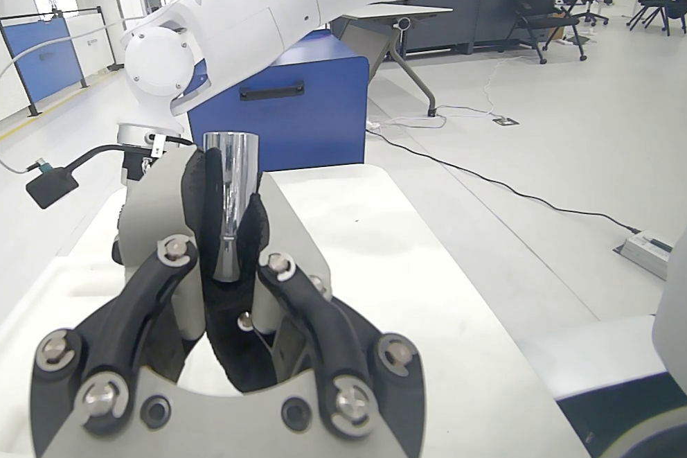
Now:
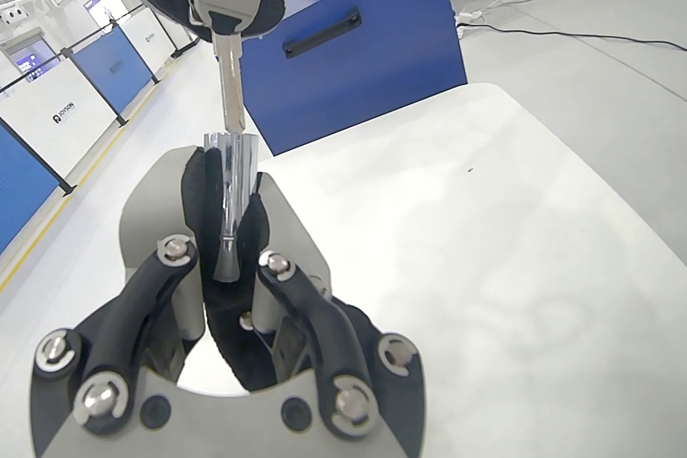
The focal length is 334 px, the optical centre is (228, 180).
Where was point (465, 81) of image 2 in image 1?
[362, 161]
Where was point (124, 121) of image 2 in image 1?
[36, 112]
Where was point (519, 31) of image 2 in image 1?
[402, 147]
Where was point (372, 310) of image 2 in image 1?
hidden
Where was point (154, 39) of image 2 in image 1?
[95, 45]
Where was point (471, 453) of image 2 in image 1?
hidden
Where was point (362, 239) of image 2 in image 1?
hidden
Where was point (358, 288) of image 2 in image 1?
hidden
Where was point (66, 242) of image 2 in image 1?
out of view
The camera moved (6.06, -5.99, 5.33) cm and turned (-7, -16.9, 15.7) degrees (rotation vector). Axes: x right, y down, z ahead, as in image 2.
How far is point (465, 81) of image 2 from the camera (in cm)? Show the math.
In image 1: (362, 161)
Lens distortion: too large to triangulate
Depth by eye ~ 58.8 cm
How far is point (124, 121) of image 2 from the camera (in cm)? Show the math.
In image 1: (36, 112)
Lens distortion: small
With the camera's turn undone = (36, 112) rotated by (7, 16.9, -15.7) degrees = (132, 117)
Disparity in x = 132 - 124 = 8 px, too small to triangulate
Depth by eye ~ 463.5 cm
